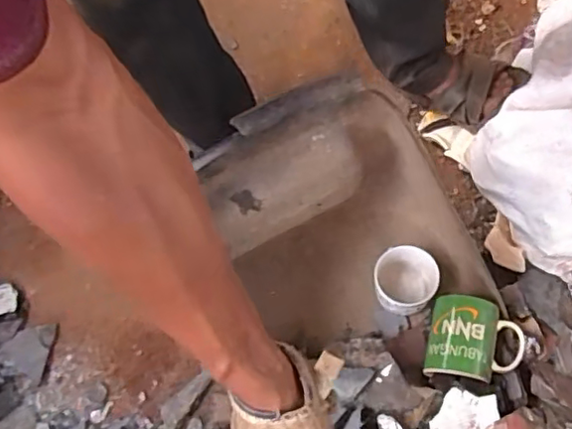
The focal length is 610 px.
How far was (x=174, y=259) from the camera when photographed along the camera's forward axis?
380mm

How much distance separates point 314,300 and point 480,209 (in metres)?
0.27

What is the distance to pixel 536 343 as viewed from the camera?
0.71m

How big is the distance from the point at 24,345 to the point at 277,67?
21.38 inches

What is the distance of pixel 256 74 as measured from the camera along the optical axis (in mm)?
1019

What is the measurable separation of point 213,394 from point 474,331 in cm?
34.1

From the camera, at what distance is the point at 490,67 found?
33.52 inches

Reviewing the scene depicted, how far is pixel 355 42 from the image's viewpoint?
3.327 feet

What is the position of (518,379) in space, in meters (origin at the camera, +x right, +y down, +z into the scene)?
(0.278, 0.198, 0.668)

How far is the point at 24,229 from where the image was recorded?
0.94 meters

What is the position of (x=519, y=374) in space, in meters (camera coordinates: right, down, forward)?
(0.283, 0.194, 0.678)

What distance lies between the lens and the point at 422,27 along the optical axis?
2.595 ft

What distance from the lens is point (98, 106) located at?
1.154ft

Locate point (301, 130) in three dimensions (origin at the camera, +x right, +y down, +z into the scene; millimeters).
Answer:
(22, -85, 656)

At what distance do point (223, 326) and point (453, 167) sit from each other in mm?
562

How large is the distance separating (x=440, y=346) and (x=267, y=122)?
320 millimetres

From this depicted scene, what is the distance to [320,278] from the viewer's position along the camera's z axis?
0.83 metres
